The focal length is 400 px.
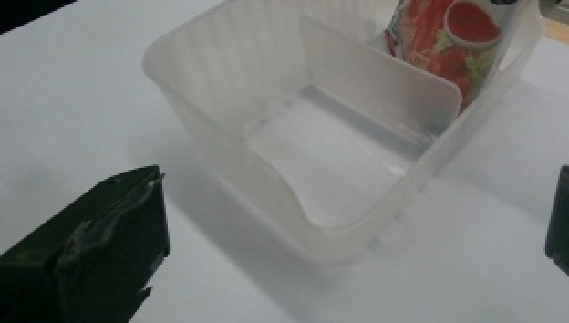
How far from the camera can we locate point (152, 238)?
84 millimetres

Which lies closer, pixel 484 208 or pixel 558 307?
pixel 558 307

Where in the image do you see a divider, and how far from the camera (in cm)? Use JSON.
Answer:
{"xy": [374, 90], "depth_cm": 26.0}

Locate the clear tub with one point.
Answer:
(329, 134)

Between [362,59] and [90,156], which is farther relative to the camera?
[90,156]

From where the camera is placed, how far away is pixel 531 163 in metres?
0.240

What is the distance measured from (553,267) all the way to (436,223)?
0.064m

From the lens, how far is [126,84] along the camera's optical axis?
14.04 inches

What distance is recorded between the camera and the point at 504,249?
8.22 inches

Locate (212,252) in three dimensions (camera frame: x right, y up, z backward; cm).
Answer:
(-4.2, -5.4, -23.9)

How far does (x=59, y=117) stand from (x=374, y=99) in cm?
25.7

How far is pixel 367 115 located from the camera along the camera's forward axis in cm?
28.5

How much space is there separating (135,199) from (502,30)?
18.1cm

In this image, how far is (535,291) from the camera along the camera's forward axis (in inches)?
7.58

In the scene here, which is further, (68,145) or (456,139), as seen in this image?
(68,145)

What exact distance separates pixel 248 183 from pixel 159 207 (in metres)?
0.136

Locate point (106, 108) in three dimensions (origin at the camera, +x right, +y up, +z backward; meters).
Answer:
(-0.145, 0.044, -0.340)

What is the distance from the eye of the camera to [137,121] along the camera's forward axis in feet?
1.064

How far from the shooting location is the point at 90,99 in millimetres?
351
